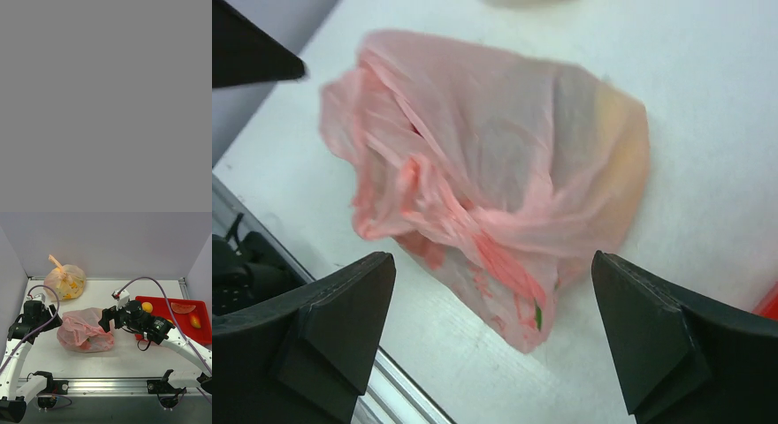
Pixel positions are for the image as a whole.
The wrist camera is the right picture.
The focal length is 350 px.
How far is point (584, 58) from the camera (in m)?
0.453
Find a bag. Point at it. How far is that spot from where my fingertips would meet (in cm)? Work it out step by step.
Where the fingertips would meet: pixel (486, 254), depth ≈ 14.9 cm
Bag: pixel (504, 159), depth ≈ 30.4 cm
Ahead = object depth - fingertip depth = 30.4 - 14.9 = 15.5 cm
Right of the fingertips ≈ 1.3 cm
Down from the fingertips ≈ -6.3 cm
Straight-line distance = sqrt(ahead^2 + right^2 + down^2) = sqrt(15.5^2 + 1.3^2 + (-6.3)^2) = 16.8 cm
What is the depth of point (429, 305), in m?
0.428
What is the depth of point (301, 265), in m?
0.495
